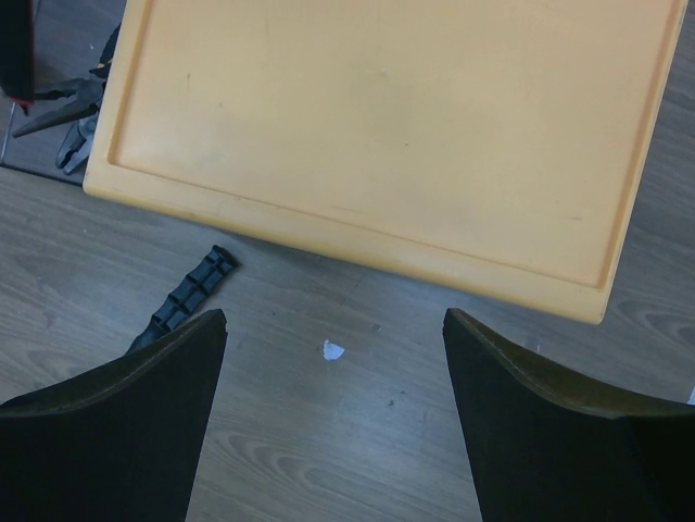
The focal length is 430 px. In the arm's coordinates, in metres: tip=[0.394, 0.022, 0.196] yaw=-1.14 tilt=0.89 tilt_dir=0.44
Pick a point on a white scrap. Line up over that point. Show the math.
White scrap: pixel (331, 350)
Going straight down, the gripper lands at: (345, 293)
Error right in the picture ≈ -0.010 m
Error up in the picture ≈ -0.044 m
Picture right, in the arm's axes = (cos(yaw), sin(yaw)) = (cos(-1.14), sin(-1.14)) = (0.418, -0.909)
Picture up, in the arm's axes = (-sin(yaw), cos(yaw)) = (0.909, 0.418)
Move = error right × picture right + error up × picture up = -0.010 × (0.418, -0.909) + (-0.044) × (0.909, 0.418) = (-0.044, -0.009) m
Target = tip + move = (0.394, 0.022) + (-0.044, -0.009) = (0.350, 0.013) m
Length of the move = √((-0.044)² + (-0.009)²) = 0.045 m
Lined up to begin with (within 0.02 m)? 0.045 ≥ 0.02, so no
